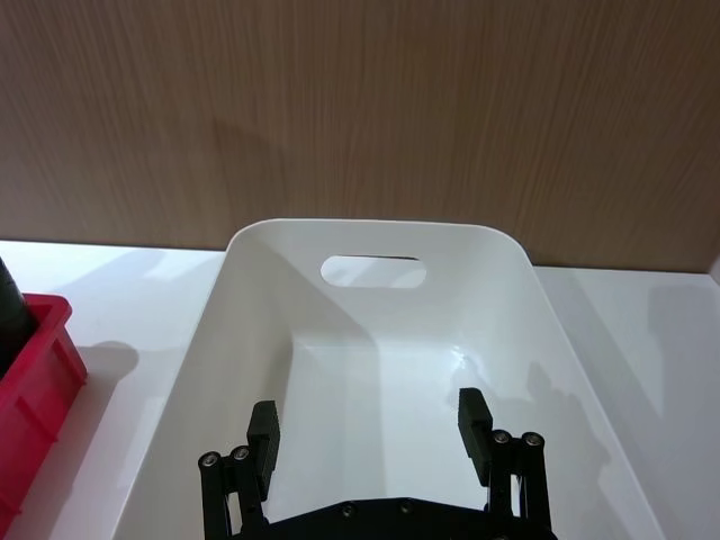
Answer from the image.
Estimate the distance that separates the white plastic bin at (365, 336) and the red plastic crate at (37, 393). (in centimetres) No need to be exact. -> 23
